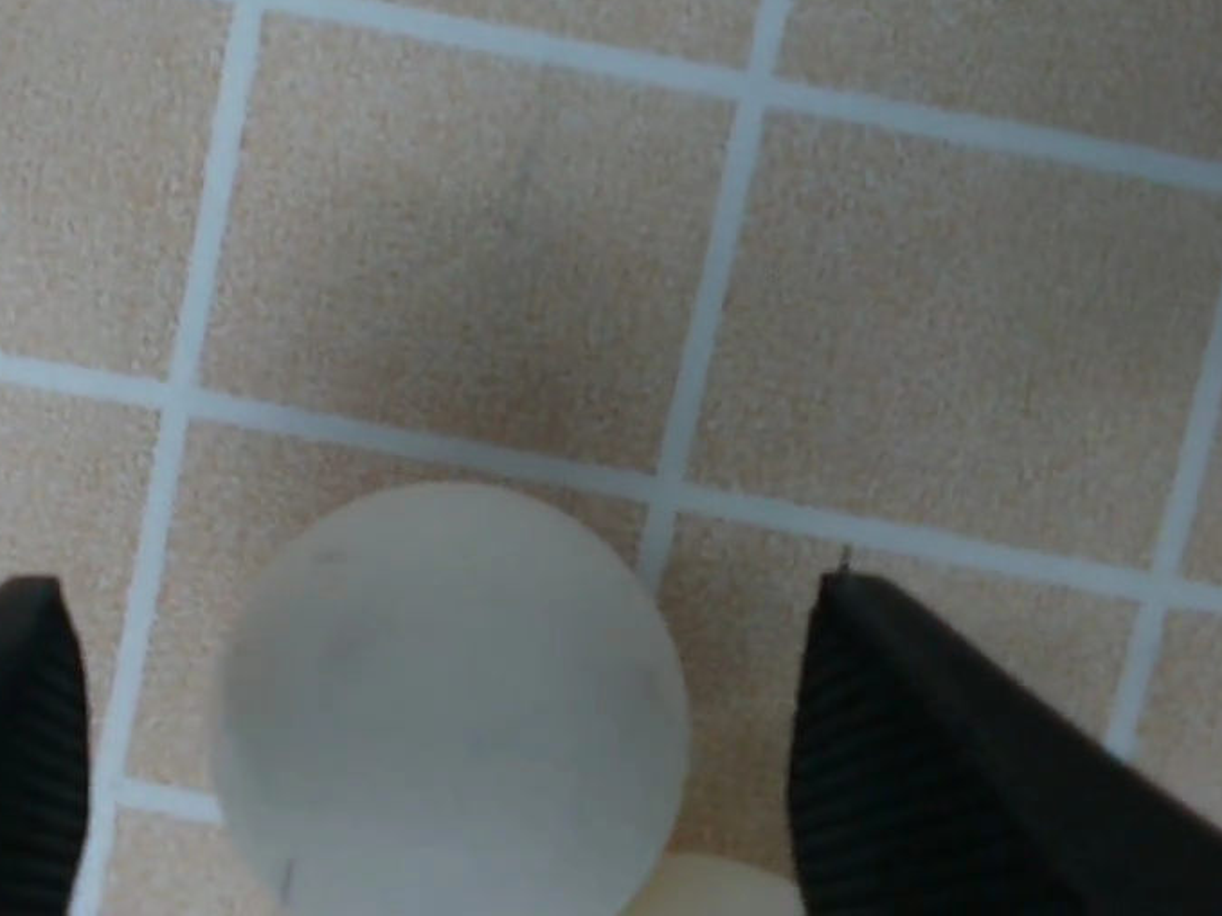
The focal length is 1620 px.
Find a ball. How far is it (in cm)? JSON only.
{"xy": [449, 733], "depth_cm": 12.0}
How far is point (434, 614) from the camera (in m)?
0.12
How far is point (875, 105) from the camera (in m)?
0.15
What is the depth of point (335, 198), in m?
0.15
